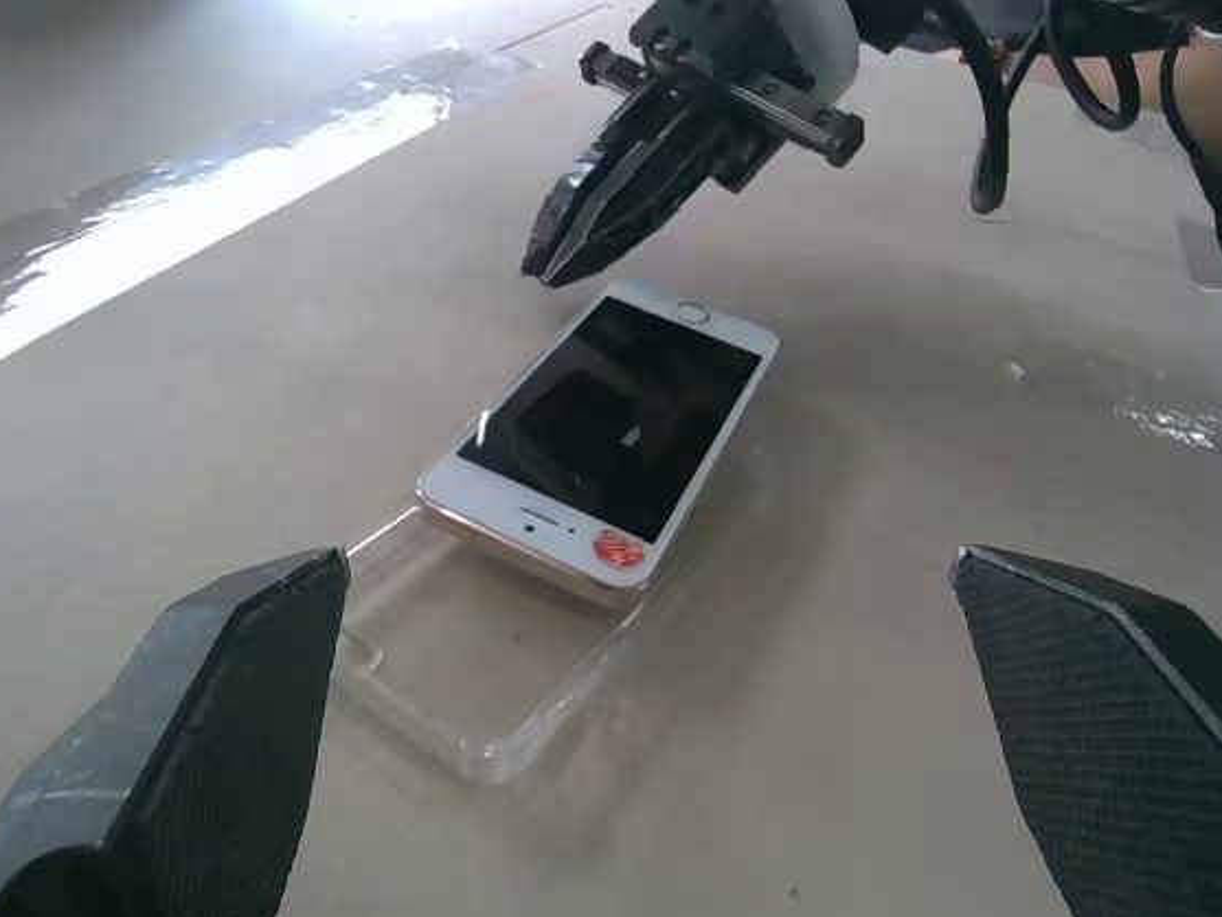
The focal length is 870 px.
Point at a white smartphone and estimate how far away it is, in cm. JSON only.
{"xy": [580, 474], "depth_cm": 20.5}
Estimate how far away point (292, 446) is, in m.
0.222
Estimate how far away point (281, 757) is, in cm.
8.0
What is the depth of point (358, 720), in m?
0.168
